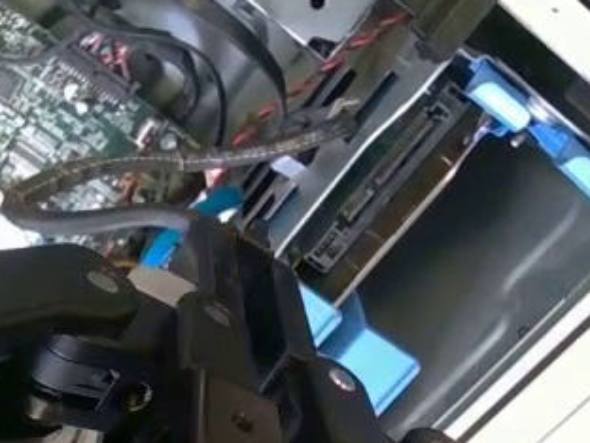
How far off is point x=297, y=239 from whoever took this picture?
21.5cm
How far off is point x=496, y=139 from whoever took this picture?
30.7cm
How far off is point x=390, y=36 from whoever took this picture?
23.9cm
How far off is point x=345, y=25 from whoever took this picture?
24.4cm
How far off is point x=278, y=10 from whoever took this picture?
24.2cm
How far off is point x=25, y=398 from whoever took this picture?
10.2cm
